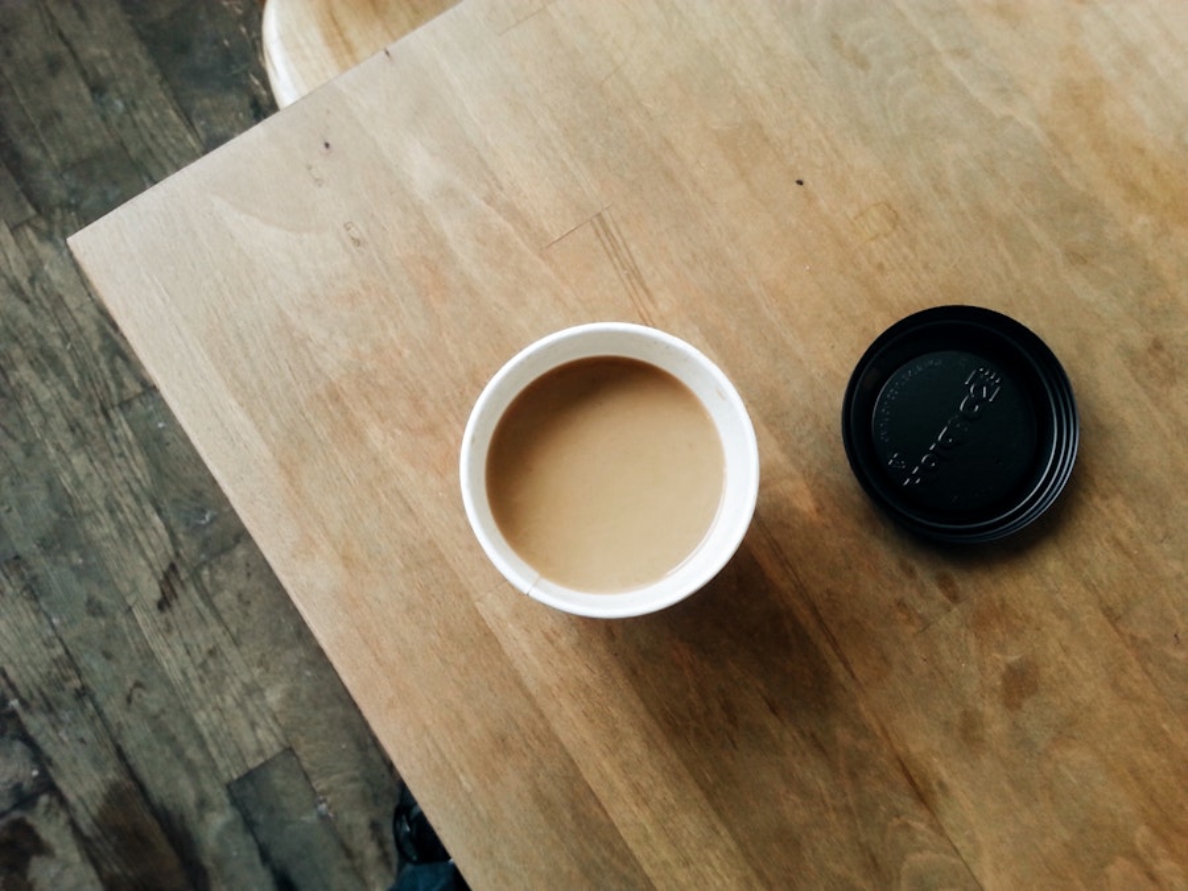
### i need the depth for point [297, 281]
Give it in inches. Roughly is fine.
18 inches

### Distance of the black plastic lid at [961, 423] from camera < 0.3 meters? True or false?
false

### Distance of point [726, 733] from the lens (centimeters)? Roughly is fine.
45 centimeters

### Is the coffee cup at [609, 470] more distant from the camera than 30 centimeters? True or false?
true

